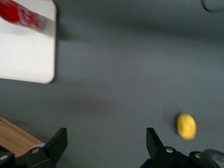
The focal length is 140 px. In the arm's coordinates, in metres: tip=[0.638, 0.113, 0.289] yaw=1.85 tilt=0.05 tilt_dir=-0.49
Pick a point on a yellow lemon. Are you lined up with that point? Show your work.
Yellow lemon: at (186, 126)
Where the gripper would land: (114, 84)
Offset right in the image ≈ 0.228 m
Offset up in the image ≈ -0.131 m
Image right, in the arm's axes = (cos(yaw), sin(yaw)) = (cos(1.85), sin(1.85)) = (-0.276, 0.961)
Image up, in the arm's axes = (-sin(yaw), cos(yaw)) = (-0.961, -0.276)
Move = offset right × image right + offset up × image up = 0.228 × (-0.276, 0.961) + (-0.131) × (-0.961, -0.276) = (0.063, 0.255) m
New position = tip + move = (0.638, 0.113) + (0.063, 0.255) = (0.701, 0.368) m
Distance to move = √(0.063² + 0.255²) = 0.263 m
Lined up (within 0.02 m)? 0.263 ≥ 0.02, so no
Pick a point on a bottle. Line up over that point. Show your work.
Bottle: at (21, 14)
Where the gripper would land: (114, 84)
Offset right in the image ≈ -0.215 m
Offset up in the image ≈ 0.195 m
Image right, in the arm's axes = (cos(yaw), sin(yaw)) = (cos(1.85), sin(1.85)) = (-0.276, 0.961)
Image up, in the arm's axes = (-sin(yaw), cos(yaw)) = (-0.961, -0.276)
Move = offset right × image right + offset up × image up = -0.215 × (-0.276, 0.961) + 0.195 × (-0.961, -0.276) = (-0.128, -0.260) m
New position = tip + move = (0.638, 0.113) + (-0.128, -0.260) = (0.510, -0.147) m
Distance to move = √((-0.128)² + (-0.260)²) = 0.290 m
Lined up to begin with (within 0.02 m)? 0.290 ≥ 0.02, so no
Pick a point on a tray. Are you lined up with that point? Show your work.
Tray: at (24, 52)
Where the gripper would land: (114, 84)
Offset right in the image ≈ -0.295 m
Offset up in the image ≈ 0.116 m
Image right, in the arm's axes = (cos(yaw), sin(yaw)) = (cos(1.85), sin(1.85)) = (-0.276, 0.961)
Image up, in the arm's axes = (-sin(yaw), cos(yaw)) = (-0.961, -0.276)
Move = offset right × image right + offset up × image up = -0.295 × (-0.276, 0.961) + 0.116 × (-0.961, -0.276) = (-0.030, -0.316) m
New position = tip + move = (0.638, 0.113) + (-0.030, -0.316) = (0.608, -0.203) m
Distance to move = √((-0.030)² + (-0.316)²) = 0.317 m
Lined up (within 0.02 m)? 0.317 ≥ 0.02, so no
